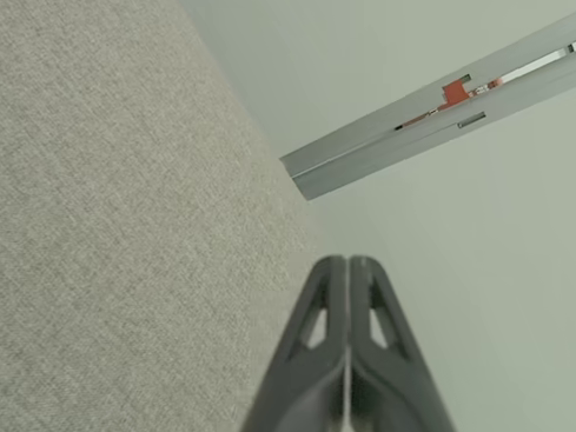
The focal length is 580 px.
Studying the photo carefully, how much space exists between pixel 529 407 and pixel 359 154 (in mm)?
505

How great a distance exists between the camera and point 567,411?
87.2cm

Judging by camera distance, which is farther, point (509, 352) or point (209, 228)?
point (509, 352)

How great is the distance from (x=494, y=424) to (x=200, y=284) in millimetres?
801

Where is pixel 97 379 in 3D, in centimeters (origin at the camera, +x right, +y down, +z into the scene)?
(-6.7, 5.8, 20.5)

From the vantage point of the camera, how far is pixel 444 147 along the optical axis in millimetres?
721

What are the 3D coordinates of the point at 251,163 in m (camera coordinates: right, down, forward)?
(-0.024, -0.035, 0.387)

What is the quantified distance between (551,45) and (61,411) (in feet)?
2.108

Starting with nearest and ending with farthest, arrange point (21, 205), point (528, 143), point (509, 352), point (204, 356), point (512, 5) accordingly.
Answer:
point (21, 205)
point (204, 356)
point (512, 5)
point (528, 143)
point (509, 352)

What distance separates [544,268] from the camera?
2.520 feet

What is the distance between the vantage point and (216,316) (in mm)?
276

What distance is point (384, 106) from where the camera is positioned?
71.3cm

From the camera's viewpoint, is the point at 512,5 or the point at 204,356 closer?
the point at 204,356

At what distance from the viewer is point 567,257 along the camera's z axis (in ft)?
2.479

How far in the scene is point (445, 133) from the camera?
0.714m

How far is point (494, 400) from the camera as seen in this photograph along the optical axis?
0.888m

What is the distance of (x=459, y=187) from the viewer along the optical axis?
2.429ft

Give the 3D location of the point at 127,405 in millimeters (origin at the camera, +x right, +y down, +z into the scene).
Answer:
(-59, 70, 212)

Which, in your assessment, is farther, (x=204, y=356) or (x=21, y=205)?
(x=204, y=356)

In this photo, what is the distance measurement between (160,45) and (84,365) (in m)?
0.207

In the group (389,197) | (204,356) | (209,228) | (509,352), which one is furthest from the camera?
(509,352)

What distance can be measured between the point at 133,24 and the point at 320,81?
1.347 feet

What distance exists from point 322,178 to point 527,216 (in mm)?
277
